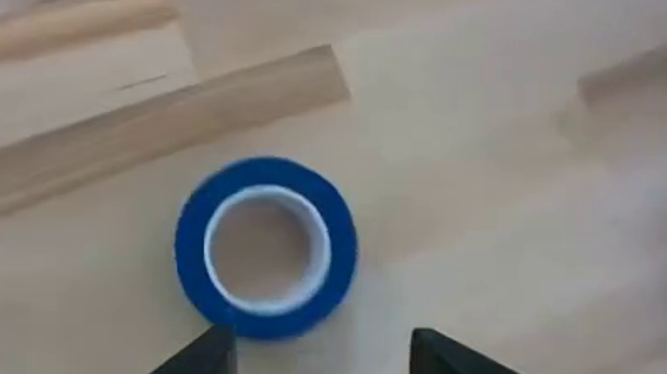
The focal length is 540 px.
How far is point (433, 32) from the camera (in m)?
0.251
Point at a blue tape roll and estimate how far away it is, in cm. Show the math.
Location: (268, 177)
Endpoints: (182, 209), (348, 286)
Size in pixels = sqrt((348 - 182)^2 + (286 - 209)^2) = 183 px
Real size ≈ 6.8 cm
Distance = focal length * real size / size in pixels = 540 * 6.8 / 183 = 20.1 cm
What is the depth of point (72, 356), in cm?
21.2
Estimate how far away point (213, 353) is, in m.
0.091
